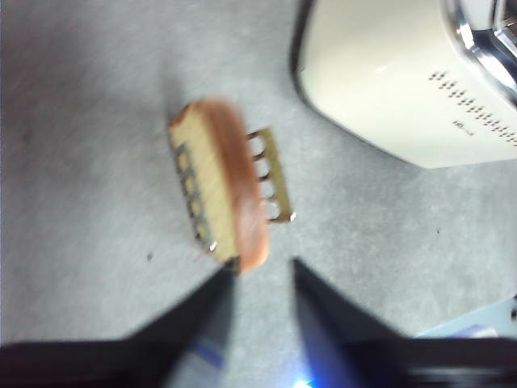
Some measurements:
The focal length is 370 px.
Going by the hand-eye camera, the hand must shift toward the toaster up.
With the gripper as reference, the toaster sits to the right.
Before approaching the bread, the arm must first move twenty-seven millimetres to the left and two millimetres up.
